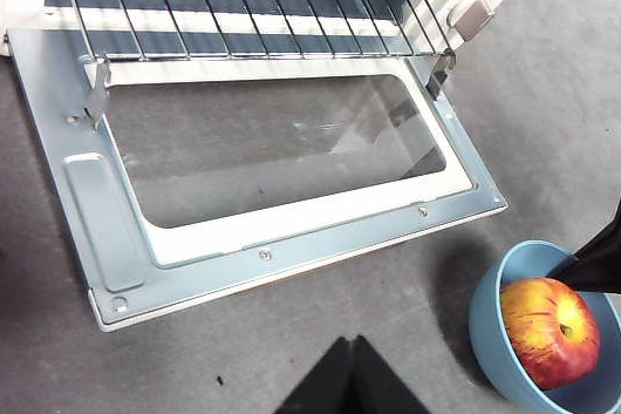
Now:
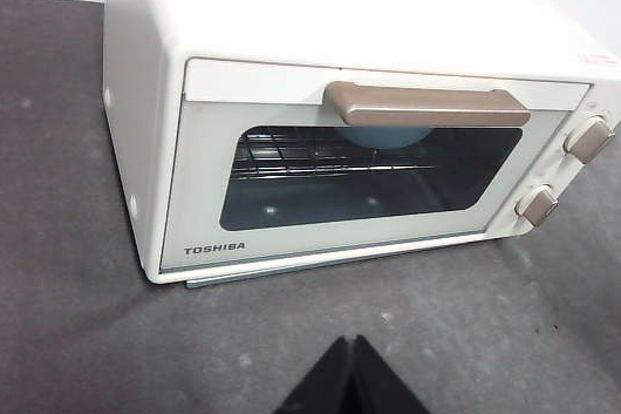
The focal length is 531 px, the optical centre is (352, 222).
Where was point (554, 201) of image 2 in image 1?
[491, 12]
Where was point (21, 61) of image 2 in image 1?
out of view
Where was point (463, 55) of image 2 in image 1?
out of view
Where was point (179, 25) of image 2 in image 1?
out of view
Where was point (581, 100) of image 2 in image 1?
out of view
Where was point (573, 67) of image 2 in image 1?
out of view
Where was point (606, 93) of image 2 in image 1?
out of view
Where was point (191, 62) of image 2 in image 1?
out of view
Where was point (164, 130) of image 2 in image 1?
out of view
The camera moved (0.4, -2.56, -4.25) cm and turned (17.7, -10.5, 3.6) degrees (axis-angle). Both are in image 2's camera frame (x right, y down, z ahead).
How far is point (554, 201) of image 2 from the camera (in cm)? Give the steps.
Match in image 1: (491, 12)
Lens distortion: small
Corrected for the turn = (491, 12) rotated by (-17.7, 10.5, -3.6) degrees = (579, 168)
Parallax in y = 168 - 201 = -33 px
Pixels from centre = 168 - 222 = -54 px
Depth = (focal length × move down - pixels from centre × move ahead) / parallax = (531 × (-2.56) - (-54) × (-4.25)) / (-33) = (-1359.36 - 229.5) / (-33) = -1588.86 / (-33) = 48.1 cm
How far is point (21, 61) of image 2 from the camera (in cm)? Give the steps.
Match in image 1: out of view, so can't triangulate
Estimated depth ≈ 52.3 cm
